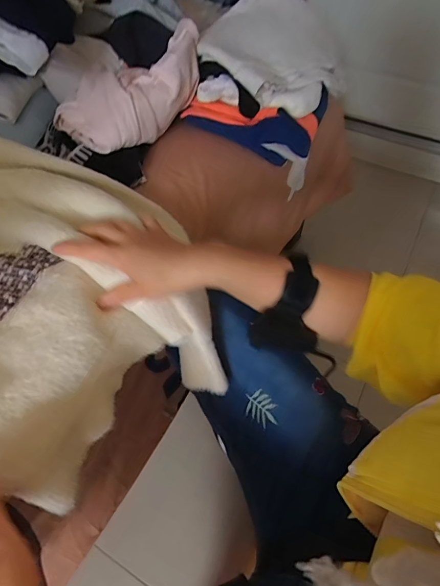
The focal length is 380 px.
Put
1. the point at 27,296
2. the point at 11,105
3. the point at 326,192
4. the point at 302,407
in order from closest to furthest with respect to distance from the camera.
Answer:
the point at 27,296 → the point at 302,407 → the point at 11,105 → the point at 326,192

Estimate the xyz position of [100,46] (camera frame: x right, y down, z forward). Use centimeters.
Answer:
(-20.9, -43.1, 66.9)

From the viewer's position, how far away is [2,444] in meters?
0.326

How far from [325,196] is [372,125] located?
1.012ft

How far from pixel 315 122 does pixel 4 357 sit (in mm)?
592

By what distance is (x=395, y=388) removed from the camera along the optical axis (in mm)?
371

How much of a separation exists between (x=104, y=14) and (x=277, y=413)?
0.722m

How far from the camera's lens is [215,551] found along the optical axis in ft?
2.201

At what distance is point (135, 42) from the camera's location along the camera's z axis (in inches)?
26.23

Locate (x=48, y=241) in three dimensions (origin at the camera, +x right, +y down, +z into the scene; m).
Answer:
(-0.190, -0.057, 0.423)

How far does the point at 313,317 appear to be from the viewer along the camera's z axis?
403mm

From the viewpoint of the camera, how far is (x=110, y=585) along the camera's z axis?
0.634 metres

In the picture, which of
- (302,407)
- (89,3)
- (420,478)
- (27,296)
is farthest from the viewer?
(89,3)

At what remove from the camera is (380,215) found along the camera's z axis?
158.7 centimetres

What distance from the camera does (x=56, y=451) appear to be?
14.33 inches

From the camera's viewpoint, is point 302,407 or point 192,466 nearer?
point 302,407

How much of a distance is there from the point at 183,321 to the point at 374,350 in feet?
0.658

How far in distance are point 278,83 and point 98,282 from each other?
0.448m

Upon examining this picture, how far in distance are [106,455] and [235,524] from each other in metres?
0.314

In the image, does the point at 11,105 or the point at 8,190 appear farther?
the point at 11,105

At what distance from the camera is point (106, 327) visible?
41.0 cm

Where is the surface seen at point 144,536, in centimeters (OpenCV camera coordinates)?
(-13.5, 43.6, 68.4)

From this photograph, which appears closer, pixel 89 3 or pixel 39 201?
pixel 39 201
